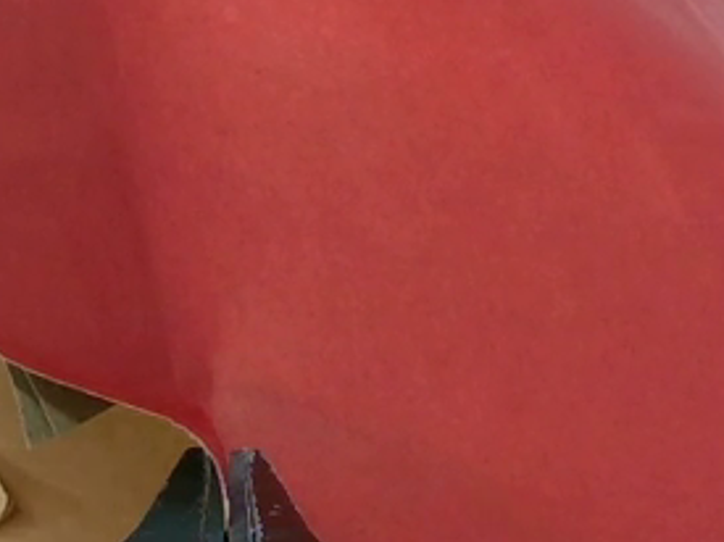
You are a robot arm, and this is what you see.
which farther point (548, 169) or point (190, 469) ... Point (548, 169)
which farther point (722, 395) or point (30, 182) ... Point (722, 395)
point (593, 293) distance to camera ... 17.7 cm
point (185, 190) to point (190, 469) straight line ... 4.8 cm
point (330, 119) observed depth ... 17.0 cm
